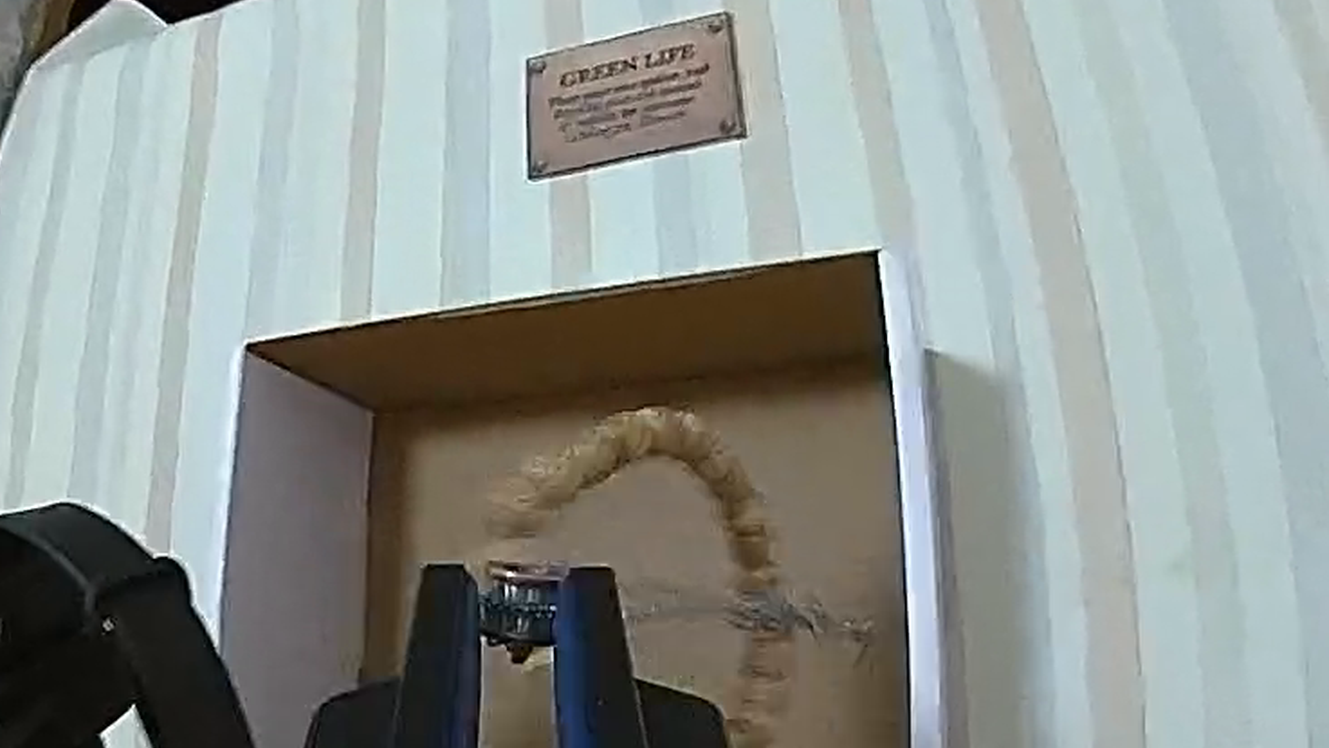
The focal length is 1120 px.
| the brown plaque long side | 0.072m |
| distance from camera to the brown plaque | 0.364m |
